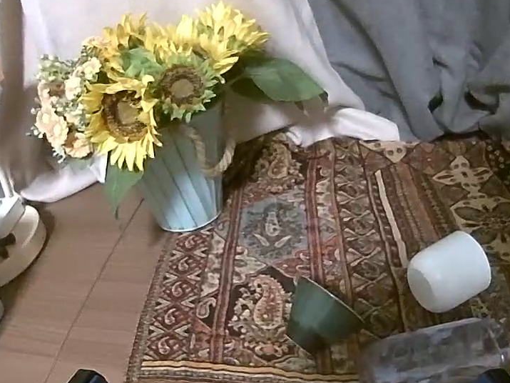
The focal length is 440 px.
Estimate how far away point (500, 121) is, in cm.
56.0
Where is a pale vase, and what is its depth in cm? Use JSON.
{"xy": [181, 177], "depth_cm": 50.5}
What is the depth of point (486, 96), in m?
0.55
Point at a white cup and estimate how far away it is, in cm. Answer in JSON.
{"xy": [449, 272], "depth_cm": 39.4}
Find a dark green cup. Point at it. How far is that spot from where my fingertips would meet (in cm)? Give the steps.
Where the fingertips would meet: at (289, 361), depth: about 13.1 cm
Dark green cup: at (320, 315), depth: about 37.4 cm
Ahead = object depth - fingertip depth = 37.4 - 13.1 = 24.3 cm
Right of the fingertips: about 2.6 cm
Down from the fingertips: about 2.4 cm
Straight-line distance = sqrt(ahead^2 + right^2 + down^2) = sqrt(24.3^2 + 2.6^2 + 2.4^2) = 24.6 cm
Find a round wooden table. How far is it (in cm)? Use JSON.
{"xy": [67, 305], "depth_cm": 48.6}
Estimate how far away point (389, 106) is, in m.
0.64
